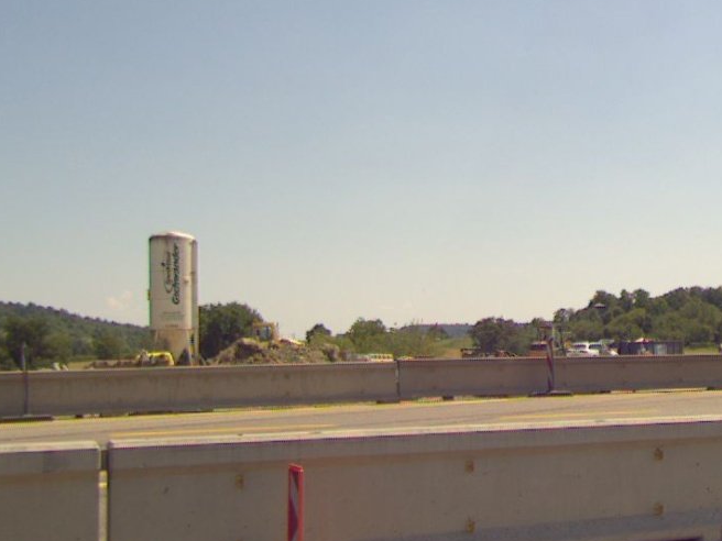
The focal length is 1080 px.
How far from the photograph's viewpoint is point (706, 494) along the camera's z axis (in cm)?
688

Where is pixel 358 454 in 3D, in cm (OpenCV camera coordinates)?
(0, 98, 606)

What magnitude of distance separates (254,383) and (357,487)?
14636 millimetres

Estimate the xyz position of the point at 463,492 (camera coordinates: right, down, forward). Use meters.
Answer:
(0.61, 1.24, 6.25)

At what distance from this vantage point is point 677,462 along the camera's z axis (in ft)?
22.4

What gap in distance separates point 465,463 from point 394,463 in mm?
434

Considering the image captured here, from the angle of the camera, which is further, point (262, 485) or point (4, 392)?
point (4, 392)

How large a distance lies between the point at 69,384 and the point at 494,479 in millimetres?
14246

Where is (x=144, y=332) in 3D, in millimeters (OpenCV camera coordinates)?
(-11616, 3341, 62364)

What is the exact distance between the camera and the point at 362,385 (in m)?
21.2

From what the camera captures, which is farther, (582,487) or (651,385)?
(651,385)

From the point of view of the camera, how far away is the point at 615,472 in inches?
261

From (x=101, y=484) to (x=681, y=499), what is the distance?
11.7 ft

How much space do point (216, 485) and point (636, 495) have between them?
2.65m

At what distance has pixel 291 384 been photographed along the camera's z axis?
20.8 metres

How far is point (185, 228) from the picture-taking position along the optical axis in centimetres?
6295

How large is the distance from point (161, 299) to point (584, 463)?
56.7 metres

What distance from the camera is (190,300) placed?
6289 centimetres

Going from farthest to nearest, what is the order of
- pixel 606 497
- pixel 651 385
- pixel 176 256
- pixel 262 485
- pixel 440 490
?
pixel 176 256 → pixel 651 385 → pixel 606 497 → pixel 440 490 → pixel 262 485

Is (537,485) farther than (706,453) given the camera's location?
No

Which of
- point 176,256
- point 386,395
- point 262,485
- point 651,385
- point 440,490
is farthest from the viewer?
point 176,256

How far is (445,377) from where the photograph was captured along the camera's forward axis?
2182 cm

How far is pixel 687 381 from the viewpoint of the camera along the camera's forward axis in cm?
2212
